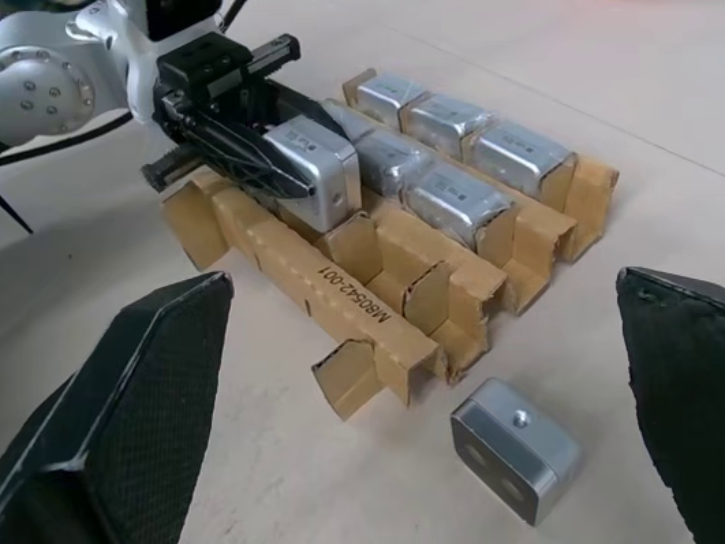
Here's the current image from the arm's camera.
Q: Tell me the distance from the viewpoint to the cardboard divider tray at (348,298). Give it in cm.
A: Estimated at 23.2 cm.
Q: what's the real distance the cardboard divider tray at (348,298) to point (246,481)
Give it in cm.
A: approx 9.0 cm
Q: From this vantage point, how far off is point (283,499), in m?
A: 0.226 m, roughly.
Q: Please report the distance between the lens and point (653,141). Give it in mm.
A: Roughly 316 mm from the viewpoint.
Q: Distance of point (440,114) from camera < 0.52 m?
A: Yes
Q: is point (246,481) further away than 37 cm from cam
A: No
